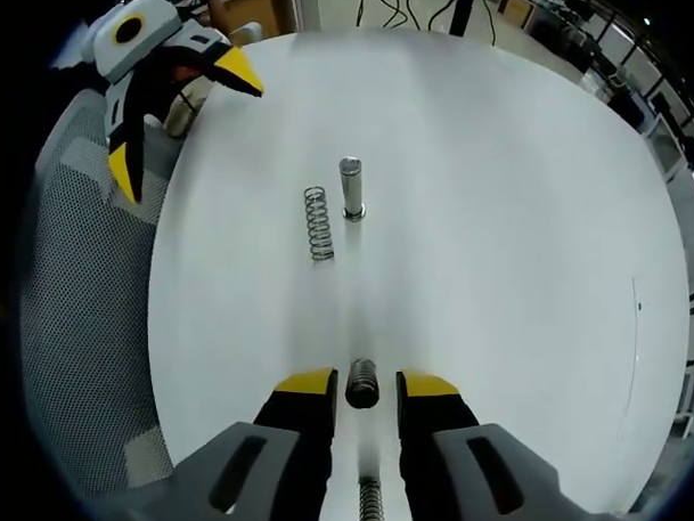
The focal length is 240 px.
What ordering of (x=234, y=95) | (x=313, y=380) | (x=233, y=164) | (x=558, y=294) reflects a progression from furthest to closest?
(x=234, y=95) → (x=233, y=164) → (x=558, y=294) → (x=313, y=380)

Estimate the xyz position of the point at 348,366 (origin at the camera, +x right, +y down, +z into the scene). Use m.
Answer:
(0.000, 0.071, 0.151)

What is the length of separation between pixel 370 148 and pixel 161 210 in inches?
8.98

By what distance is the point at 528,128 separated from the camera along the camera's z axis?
196 millimetres

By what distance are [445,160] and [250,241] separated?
17.6 cm

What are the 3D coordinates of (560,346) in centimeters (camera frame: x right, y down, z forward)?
(18.6, 7.4, 13.9)

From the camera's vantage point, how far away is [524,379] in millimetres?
137

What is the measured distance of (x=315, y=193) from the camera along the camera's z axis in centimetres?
18.2

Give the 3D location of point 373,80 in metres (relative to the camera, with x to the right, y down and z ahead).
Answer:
(0.026, -0.206, 0.218)

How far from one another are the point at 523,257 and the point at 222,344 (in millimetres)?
250

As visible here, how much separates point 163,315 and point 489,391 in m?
0.28

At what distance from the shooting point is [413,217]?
0.570ft

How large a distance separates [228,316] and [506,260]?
0.723 ft

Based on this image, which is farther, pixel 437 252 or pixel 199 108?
pixel 199 108

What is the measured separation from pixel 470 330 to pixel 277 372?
14.0 cm

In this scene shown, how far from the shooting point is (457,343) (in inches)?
5.89

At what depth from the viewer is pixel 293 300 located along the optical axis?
0.16 m

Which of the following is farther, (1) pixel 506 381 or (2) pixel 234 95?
(2) pixel 234 95

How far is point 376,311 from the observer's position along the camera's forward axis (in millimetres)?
159

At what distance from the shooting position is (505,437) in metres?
0.04

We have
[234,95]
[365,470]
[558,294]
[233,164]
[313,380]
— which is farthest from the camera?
[234,95]

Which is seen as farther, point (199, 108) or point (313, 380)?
point (199, 108)

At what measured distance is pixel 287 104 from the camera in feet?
0.70
